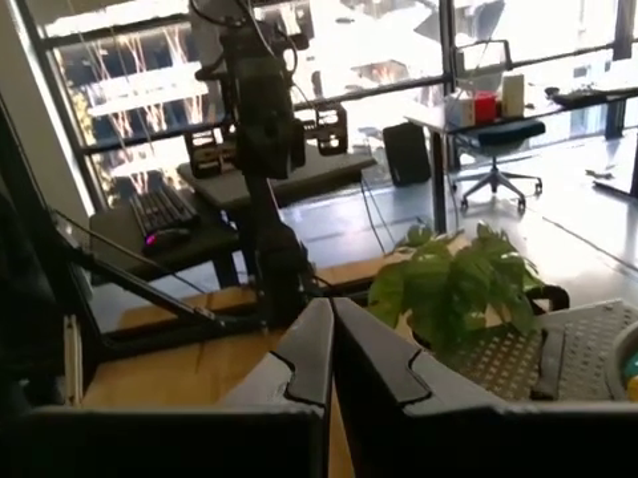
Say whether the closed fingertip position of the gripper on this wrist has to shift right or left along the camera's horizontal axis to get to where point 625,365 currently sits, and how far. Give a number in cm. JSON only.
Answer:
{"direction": "right", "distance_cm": 20.5}

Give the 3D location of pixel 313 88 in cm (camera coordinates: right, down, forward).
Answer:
(-5.8, -130.1, 370.6)

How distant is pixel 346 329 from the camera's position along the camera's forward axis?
8.6 centimetres

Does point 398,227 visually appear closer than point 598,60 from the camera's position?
Yes

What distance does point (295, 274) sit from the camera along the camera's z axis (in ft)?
2.516

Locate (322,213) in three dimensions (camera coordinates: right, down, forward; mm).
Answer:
(22, -222, 3697)

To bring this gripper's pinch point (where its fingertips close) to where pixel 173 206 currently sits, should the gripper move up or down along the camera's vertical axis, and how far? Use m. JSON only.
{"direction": "up", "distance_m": 0.118}

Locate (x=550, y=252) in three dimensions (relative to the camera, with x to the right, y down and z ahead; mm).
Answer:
(1344, 81, 2566)

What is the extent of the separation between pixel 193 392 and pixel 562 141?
4204 mm

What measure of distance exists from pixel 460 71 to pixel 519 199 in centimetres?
121.3

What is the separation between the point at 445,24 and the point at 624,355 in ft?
12.560

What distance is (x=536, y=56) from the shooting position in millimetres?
3747

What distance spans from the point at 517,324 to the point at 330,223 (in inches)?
118.29

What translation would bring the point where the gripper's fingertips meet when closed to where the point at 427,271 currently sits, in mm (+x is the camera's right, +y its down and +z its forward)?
(112, 17, 363)

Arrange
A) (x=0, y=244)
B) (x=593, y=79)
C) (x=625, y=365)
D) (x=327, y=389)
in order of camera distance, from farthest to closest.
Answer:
(x=593, y=79), (x=0, y=244), (x=625, y=365), (x=327, y=389)

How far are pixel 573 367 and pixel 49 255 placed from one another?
722mm

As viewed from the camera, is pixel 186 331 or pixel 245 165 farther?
pixel 186 331

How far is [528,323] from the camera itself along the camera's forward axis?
457 millimetres

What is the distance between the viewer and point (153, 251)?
1.061 m

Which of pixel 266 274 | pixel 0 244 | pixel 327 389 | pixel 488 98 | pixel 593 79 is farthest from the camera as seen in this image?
pixel 593 79

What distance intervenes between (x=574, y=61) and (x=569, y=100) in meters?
1.767

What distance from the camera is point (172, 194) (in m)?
1.407

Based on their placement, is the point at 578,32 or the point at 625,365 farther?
the point at 578,32

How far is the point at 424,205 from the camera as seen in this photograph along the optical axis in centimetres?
346.5

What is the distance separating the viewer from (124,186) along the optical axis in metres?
3.630

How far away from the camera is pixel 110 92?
3.337 metres

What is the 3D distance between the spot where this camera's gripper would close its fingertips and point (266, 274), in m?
0.652
